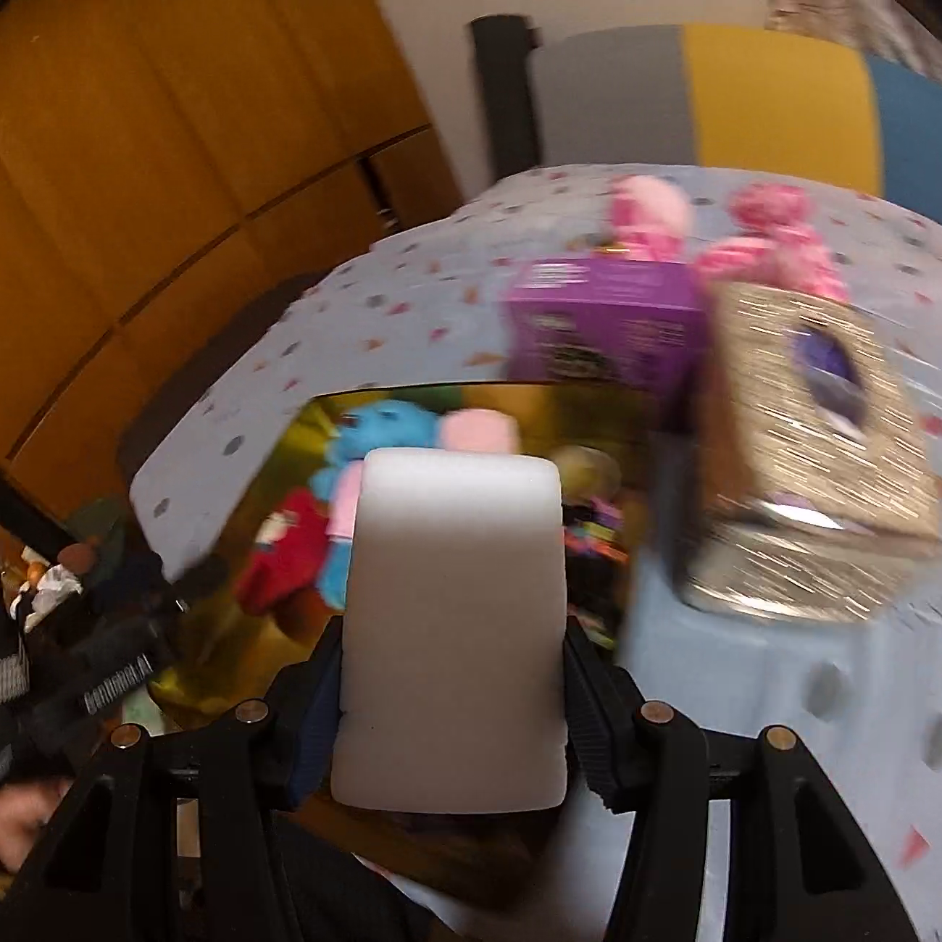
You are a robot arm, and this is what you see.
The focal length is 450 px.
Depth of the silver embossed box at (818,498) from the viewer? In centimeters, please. Estimated at 12 centimeters.
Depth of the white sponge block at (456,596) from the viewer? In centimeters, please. Estimated at 11 centimeters.
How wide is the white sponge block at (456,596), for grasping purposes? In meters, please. Best guess: 0.05 meters.
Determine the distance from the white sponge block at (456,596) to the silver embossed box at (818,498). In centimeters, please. roughly 13 centimeters
